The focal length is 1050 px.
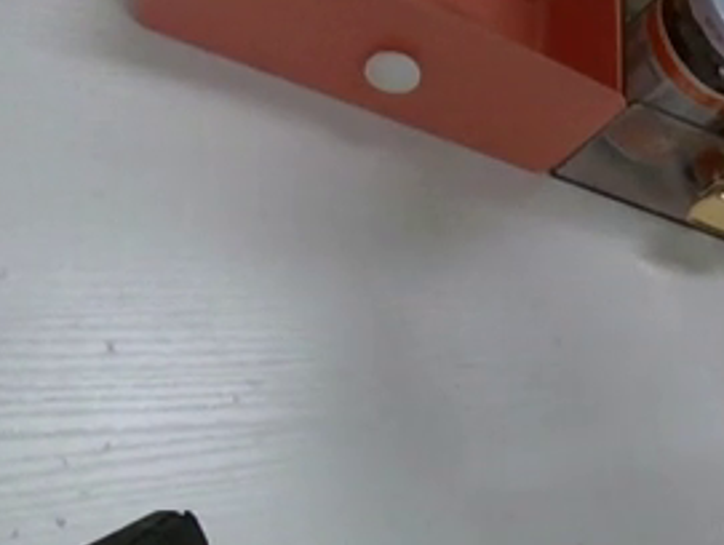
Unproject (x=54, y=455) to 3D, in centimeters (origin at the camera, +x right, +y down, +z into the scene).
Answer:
(-9.6, 5.9, 34.9)

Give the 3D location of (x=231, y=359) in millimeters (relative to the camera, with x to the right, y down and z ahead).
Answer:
(-46, 32, 387)

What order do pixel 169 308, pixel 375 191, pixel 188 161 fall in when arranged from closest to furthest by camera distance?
pixel 169 308, pixel 188 161, pixel 375 191

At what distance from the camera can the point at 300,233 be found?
0.420 metres

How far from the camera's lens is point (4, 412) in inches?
13.74

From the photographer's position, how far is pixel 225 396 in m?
0.380

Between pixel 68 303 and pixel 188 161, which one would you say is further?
pixel 188 161

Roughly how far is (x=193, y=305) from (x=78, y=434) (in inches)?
2.44

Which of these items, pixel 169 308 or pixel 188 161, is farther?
pixel 188 161

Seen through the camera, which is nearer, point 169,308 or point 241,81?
point 169,308

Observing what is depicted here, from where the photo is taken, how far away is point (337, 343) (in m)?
0.407

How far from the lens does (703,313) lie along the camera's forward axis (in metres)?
0.493

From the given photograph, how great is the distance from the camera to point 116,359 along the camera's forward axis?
0.371 m

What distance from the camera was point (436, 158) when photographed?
46.3cm

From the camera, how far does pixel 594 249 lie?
480 millimetres

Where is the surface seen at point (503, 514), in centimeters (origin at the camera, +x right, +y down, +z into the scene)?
(5.5, 9.5, 40.4)

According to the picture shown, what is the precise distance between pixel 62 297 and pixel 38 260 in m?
0.015

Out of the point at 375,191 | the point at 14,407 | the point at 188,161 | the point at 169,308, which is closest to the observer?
the point at 14,407

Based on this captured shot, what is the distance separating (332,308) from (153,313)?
0.067 m

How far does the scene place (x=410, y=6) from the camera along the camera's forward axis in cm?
40.2

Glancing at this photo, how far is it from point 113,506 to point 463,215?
0.192 metres

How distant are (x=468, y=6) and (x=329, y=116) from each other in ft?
0.333

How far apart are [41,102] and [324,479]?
16.4cm
